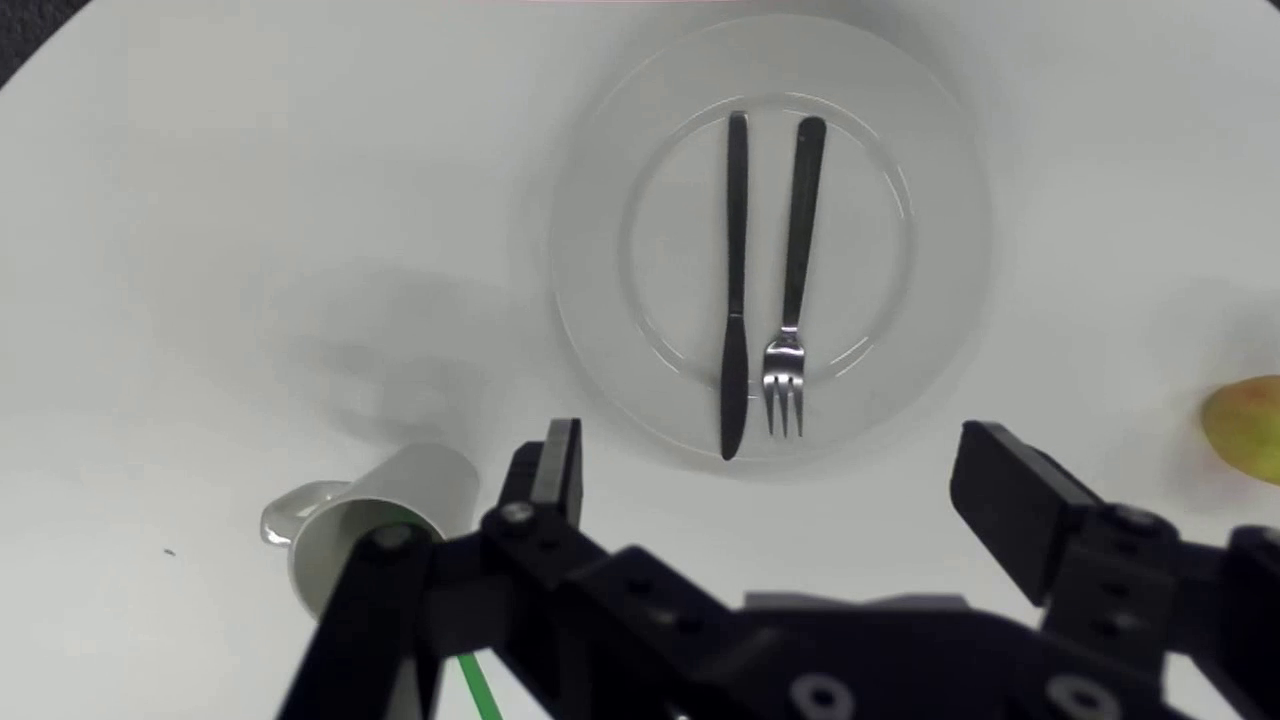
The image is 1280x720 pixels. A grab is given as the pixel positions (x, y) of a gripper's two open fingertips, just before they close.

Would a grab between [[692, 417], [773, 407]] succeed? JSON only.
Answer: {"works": true}

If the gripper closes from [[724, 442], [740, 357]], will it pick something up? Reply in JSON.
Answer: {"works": false, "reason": "finger_hits_object"}

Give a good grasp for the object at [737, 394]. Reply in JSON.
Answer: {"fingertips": [[701, 412], [765, 409]]}

